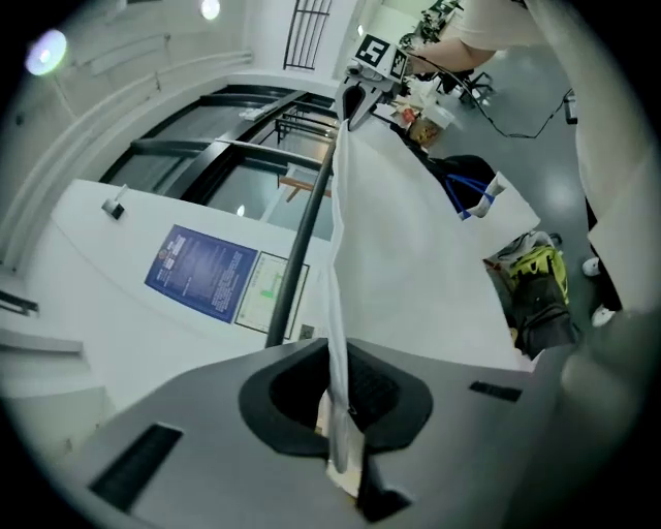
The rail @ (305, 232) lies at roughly 9.5in from the camera.
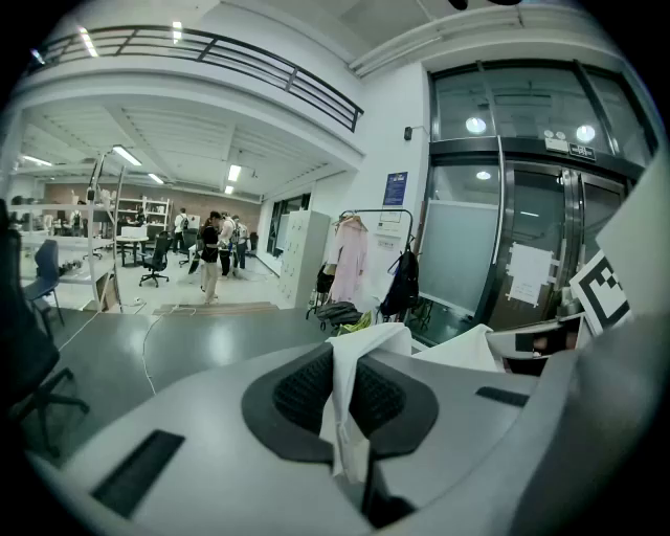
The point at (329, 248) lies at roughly 112.7in from the camera.
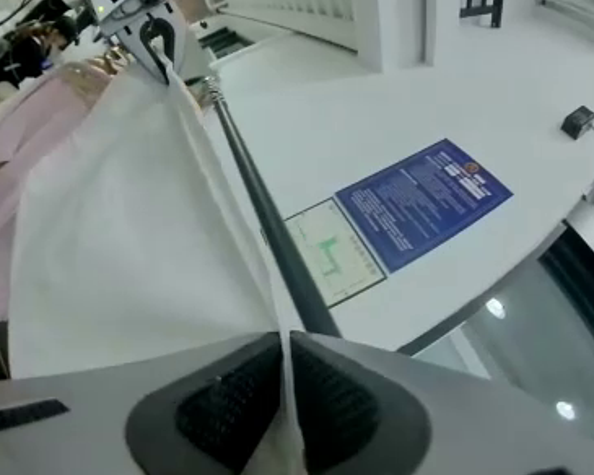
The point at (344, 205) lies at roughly 28.2in from the camera.
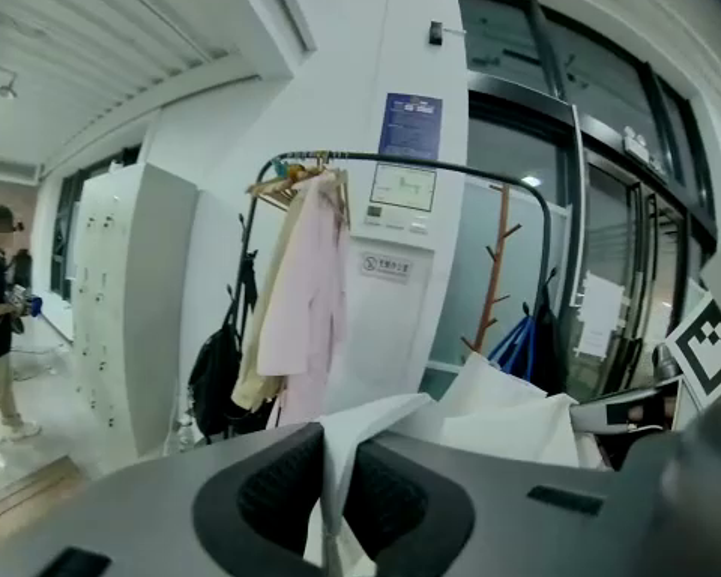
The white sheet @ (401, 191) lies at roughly 43.6in from the camera.
